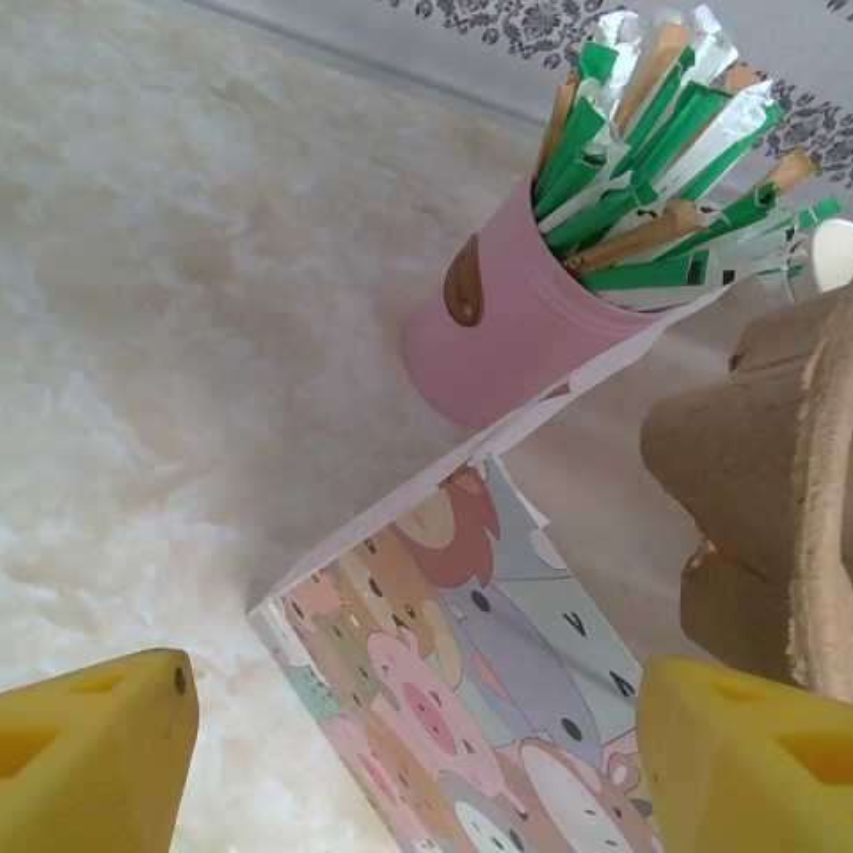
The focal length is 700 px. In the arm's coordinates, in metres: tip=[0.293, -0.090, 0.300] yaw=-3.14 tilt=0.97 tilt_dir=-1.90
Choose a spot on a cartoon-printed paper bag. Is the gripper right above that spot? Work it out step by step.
Cartoon-printed paper bag: at (446, 635)
Spot straight below the gripper: (154, 732)
Offset right in the picture: about 0.059 m
Offset up in the picture: about 0.025 m
Picture right, in the arm's axes = (cos(yaw), sin(yaw)) = (cos(-3.14), sin(-3.14)) = (-1.000, -0.002)
Picture up, in the arm's axes = (-sin(yaw), cos(yaw)) = (0.002, -1.000)
Move = offset right * picture right + offset up * picture up = 0.059 * (-1.000, -0.002) + 0.025 * (0.002, -1.000) = (-0.059, -0.025) m
New position = tip + move = (0.293, -0.090) + (-0.059, -0.025) = (0.234, -0.115) m
Distance to move = sqrt((-0.059)^2 + (-0.025)^2) = 0.064 m
Lined up (within 0.02 m)? 0.064 >= 0.02, so no
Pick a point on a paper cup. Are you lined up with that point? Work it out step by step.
Paper cup: at (845, 244)
Spot straight below the gripper: (154, 732)
Offset right in the picture: about 0.298 m
Offset up in the picture: about 0.248 m
Picture right, in the arm's axes = (cos(yaw), sin(yaw)) = (cos(-3.14), sin(-3.14)) = (-1.000, -0.002)
Picture up, in the arm's axes = (-sin(yaw), cos(yaw)) = (0.002, -1.000)
Move = offset right * picture right + offset up * picture up = 0.298 * (-1.000, -0.002) + 0.248 * (0.002, -1.000) = (-0.298, -0.249) m
New position = tip + move = (0.293, -0.090) + (-0.298, -0.249) = (-0.005, -0.339) m
Distance to move = sqrt((-0.298)^2 + (-0.249)^2) = 0.388 m
Lined up (within 0.02 m)? 0.388 >= 0.02, so no
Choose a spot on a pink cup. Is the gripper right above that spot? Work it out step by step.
Pink cup: at (509, 324)
Spot straight below the gripper: (154, 732)
Offset right in the picture: about 0.137 m
Offset up in the picture: about 0.202 m
Picture right, in the arm's axes = (cos(yaw), sin(yaw)) = (cos(-3.14), sin(-3.14)) = (-1.000, -0.002)
Picture up, in the arm's axes = (-sin(yaw), cos(yaw)) = (0.002, -1.000)
Move = offset right * picture right + offset up * picture up = 0.137 * (-1.000, -0.002) + 0.202 * (0.002, -1.000) = (-0.137, -0.202) m
New position = tip + move = (0.293, -0.090) + (-0.137, -0.202) = (0.156, -0.292) m
Distance to move = sqrt((-0.137)^2 + (-0.202)^2) = 0.244 m
Lined up (within 0.02 m)? 0.244 >= 0.02, so no
